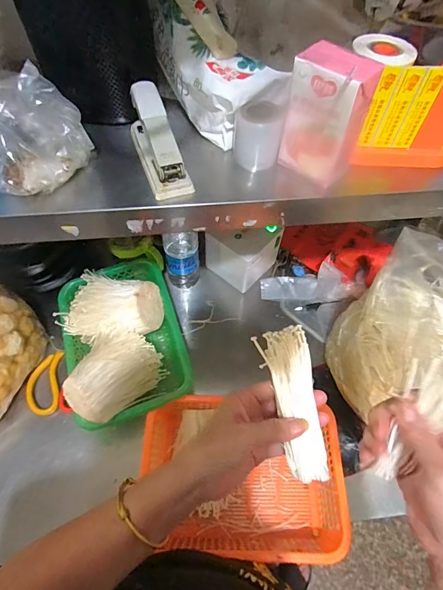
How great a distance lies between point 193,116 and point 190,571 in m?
0.478

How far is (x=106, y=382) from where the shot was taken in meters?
0.543

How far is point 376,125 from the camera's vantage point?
1.173 feet

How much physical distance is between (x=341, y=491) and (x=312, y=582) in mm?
896

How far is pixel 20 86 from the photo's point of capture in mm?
280

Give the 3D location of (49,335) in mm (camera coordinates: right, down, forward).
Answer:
(-307, 72, 634)

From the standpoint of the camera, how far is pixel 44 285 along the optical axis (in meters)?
0.615

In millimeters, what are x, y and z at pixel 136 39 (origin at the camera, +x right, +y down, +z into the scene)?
(-90, -268, 372)

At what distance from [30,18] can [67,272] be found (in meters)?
0.392

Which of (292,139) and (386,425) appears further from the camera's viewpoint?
(292,139)

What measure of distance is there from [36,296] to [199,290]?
0.931 feet

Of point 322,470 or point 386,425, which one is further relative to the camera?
point 322,470

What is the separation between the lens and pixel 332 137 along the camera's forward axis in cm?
31.9

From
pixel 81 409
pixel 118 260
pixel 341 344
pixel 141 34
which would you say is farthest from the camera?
pixel 118 260

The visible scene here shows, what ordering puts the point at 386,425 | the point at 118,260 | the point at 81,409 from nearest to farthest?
the point at 386,425 → the point at 81,409 → the point at 118,260

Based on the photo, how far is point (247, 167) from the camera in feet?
1.310

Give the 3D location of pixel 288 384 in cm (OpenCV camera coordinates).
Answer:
(6.2, 8.4, 33.1)

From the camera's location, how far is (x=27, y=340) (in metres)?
0.601

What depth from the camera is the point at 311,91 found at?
304 mm

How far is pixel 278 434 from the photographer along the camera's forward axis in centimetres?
32.0

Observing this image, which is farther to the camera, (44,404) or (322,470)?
(44,404)

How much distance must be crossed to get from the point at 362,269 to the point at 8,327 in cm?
65.5

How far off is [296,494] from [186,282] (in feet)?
1.276
